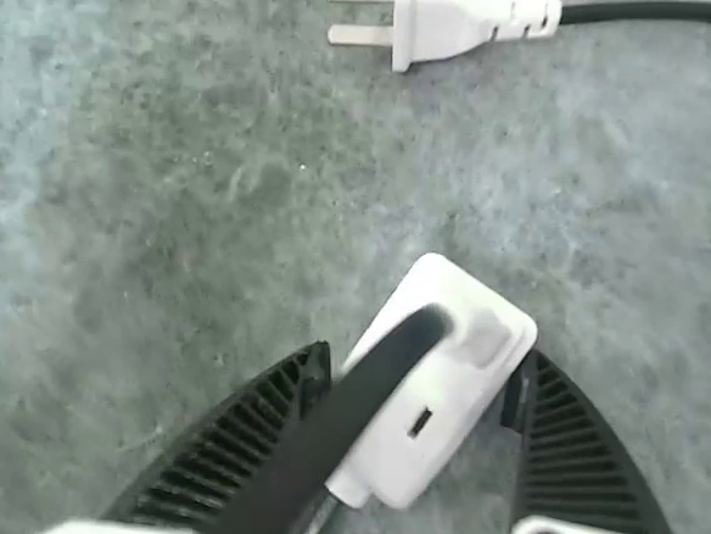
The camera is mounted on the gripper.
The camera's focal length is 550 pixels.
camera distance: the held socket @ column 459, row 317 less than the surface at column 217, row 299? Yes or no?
yes

